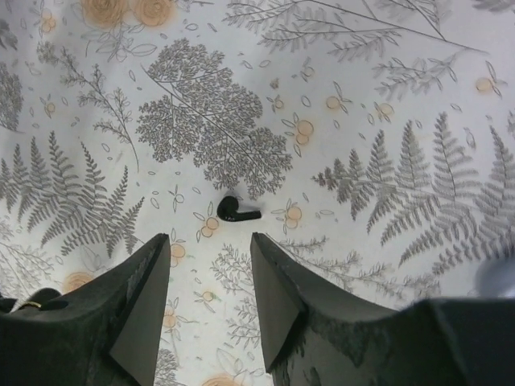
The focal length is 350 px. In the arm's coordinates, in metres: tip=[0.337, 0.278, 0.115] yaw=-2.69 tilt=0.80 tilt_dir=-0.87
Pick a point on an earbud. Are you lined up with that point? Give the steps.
Earbud: at (228, 215)
Where the gripper would land if lowered straight down: (249, 205)
Offset right in the picture ~ -0.014 m
Offset up in the picture ~ -0.006 m
Picture right, in the arm's axes = (cos(yaw), sin(yaw)) = (cos(-2.69), sin(-2.69)) = (-0.900, -0.436)
Picture up, in the arm's axes = (-sin(yaw), cos(yaw)) = (0.436, -0.900)
Move = offset right * picture right + offset up * picture up = -0.014 * (-0.900, -0.436) + (-0.006) * (0.436, -0.900) = (0.010, 0.012) m
Target = tip + move = (0.337, 0.278) + (0.010, 0.012) = (0.347, 0.290) m
Length of the move = sqrt(0.010**2 + 0.012**2) = 0.016 m
Lined up (within 0.02 m)? 0.016 < 0.02, so yes
